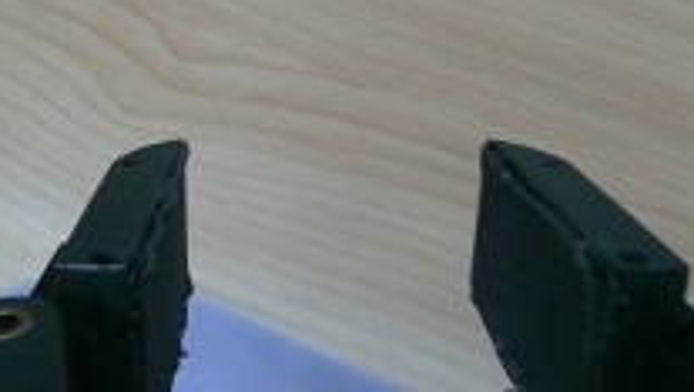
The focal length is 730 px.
**Question:** What's the depth to pixel [310, 185] (cm)?
**Answer:** 19.6cm.

**Question:** which one is more distant pixel [618, 366] or pixel [55, 112]
**Answer:** Pixel [55, 112].

**Question:** If I'm looking through this camera, how far away is pixel [340, 122] (cm)?
**Answer:** 20.6cm.

**Question:** depth from camera for pixel [41, 363]
In cm, please.
**Answer:** 6.1cm.

**Question:** Please report the distance between the lens and pixel [11, 333]. In cm, please.
**Answer:** 6.5cm.

**Question:** What's the z-distance of pixel [360, 15] from the camera (cm)?
**Answer:** 22.7cm.

**Question:** Q: distance between pixel [55, 112] and pixel [11, 333] (cm)?
**Answer:** 16.1cm.

**Question:** Let me check the distance from pixel [618, 366] to pixel [310, 185]. In cm, please.
**Answer:** 12.7cm.

